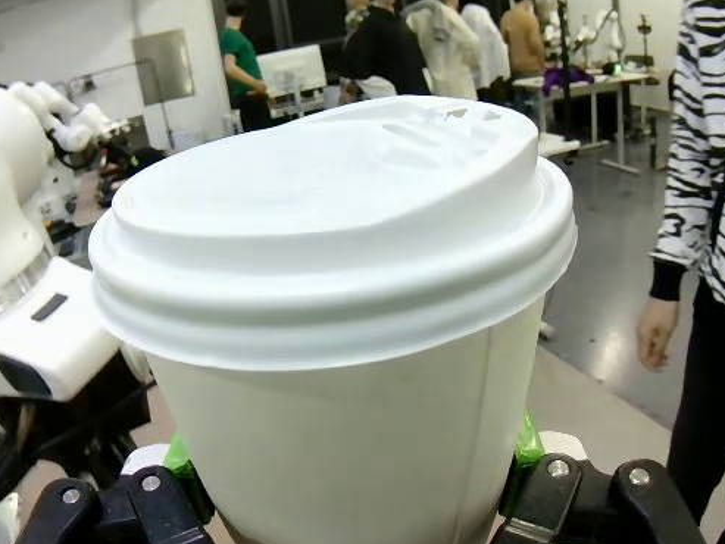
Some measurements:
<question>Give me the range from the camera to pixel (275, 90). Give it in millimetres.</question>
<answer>4674mm</answer>
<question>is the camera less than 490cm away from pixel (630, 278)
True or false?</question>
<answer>true</answer>
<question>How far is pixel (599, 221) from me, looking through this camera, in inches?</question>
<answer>134.5in</answer>
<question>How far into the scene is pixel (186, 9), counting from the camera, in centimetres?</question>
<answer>549.2cm</answer>
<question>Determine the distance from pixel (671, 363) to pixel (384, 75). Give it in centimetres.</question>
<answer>210.3cm</answer>
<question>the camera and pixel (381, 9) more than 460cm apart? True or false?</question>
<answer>false</answer>
